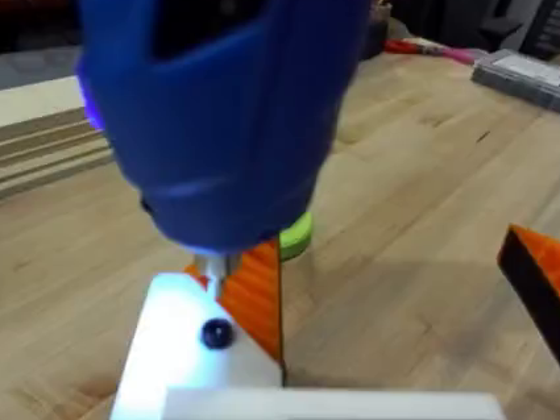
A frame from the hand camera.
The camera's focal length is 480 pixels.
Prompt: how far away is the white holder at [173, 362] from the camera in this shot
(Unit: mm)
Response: 140 millimeters from the camera.

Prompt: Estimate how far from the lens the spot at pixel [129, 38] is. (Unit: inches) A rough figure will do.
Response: Around 3 inches.

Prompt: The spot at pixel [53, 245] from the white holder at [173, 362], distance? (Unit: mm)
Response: I get 307 millimeters.

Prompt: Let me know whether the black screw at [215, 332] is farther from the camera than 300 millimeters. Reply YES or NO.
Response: NO

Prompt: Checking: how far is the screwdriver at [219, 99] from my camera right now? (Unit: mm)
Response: About 72 millimeters.

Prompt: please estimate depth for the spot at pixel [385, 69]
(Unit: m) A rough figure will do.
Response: The spot at pixel [385, 69] sits about 0.84 meters away.

